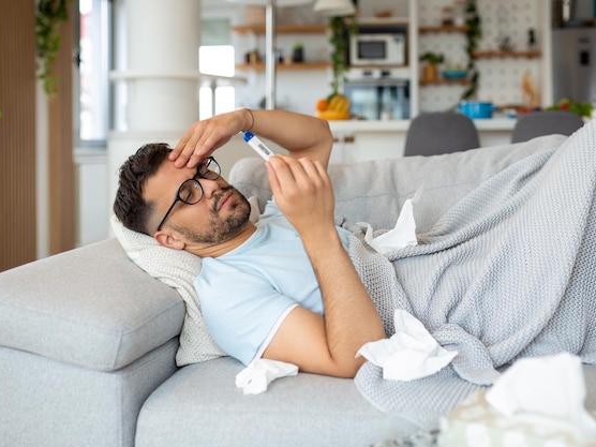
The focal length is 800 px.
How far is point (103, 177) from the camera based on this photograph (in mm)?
6625

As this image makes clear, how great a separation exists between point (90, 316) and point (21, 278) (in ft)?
0.70

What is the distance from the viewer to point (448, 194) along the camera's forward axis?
7.25 feet

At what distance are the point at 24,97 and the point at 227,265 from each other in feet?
12.9

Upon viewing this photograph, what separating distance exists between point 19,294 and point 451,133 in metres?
3.38

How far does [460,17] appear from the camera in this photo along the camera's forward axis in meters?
8.14

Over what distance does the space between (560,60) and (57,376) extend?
288 inches

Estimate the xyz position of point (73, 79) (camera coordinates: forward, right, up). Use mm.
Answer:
(6410, -1792, 1147)

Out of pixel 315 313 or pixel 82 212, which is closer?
pixel 315 313

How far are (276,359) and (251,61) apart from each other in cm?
728

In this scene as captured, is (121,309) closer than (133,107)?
Yes

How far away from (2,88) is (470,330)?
4023 millimetres

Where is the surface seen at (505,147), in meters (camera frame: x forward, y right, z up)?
(2.32, 0.60, 0.22)

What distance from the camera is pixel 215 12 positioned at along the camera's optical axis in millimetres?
8855

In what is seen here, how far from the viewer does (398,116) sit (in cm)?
819

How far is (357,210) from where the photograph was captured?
223 cm

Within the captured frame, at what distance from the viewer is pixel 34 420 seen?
148 cm

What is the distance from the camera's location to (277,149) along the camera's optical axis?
3.98 metres

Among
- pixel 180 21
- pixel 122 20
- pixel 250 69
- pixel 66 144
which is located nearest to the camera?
pixel 180 21

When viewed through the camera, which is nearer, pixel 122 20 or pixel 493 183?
pixel 493 183

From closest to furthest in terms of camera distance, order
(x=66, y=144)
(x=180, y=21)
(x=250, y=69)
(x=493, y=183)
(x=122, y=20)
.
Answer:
(x=493, y=183)
(x=180, y=21)
(x=66, y=144)
(x=122, y=20)
(x=250, y=69)

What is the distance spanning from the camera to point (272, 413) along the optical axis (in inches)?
53.7

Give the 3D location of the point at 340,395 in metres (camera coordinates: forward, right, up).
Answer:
(1.40, 0.07, -0.30)
